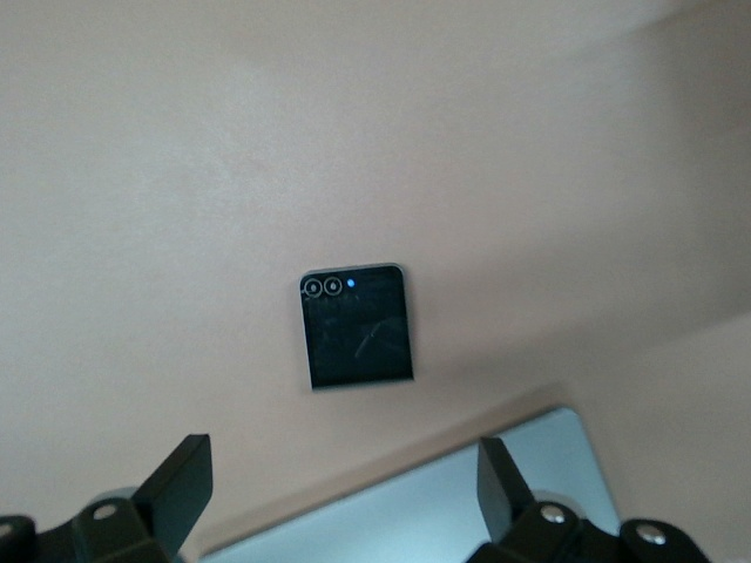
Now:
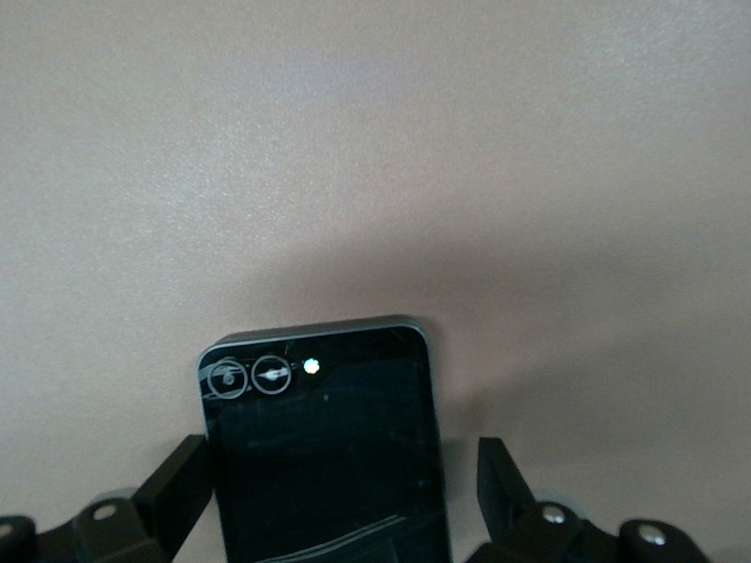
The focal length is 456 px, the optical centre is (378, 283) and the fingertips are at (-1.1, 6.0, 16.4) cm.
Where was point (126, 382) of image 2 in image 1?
[257, 292]
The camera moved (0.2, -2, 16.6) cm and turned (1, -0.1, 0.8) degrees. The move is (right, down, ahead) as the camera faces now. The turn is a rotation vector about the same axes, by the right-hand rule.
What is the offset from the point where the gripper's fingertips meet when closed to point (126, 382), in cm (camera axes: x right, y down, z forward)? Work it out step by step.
In image 1: (257, 292)
Lens distortion: small
Without the rotation = (257, 292) rotated by (-1, 0.1, -0.8) degrees = (258, 302)
Parallax in x = 258 − 126 = 132 px
Pixels from centre = 258 − 378 = -120 px
Depth = (focal length × move right − pixels from centre × move ahead) ÷ parallax = (456 × 0.2 − (-120) × 16.6) ÷ 132 = (91.2 − (-1992)) ÷ 132 = 2083.2 ÷ 132 = 15.8 cm
Right of the camera = (x − centre x) × depth ÷ focal length = (126 − 378) × 15.8 ÷ 456 = -8.7 cm
Down from the camera = (y − centre y) × depth ÷ focal length = (382 − 283) × 15.8 ÷ 456 = 3.4 cm
From the fingertips = (right, down, depth) − fingertips = (-8.7, 3.4, 15.8) − (-1.1, 6.0, 16.4) = (-7.6, -2.6, -0.6) cm
Would the fingertips close on that exact spot? no
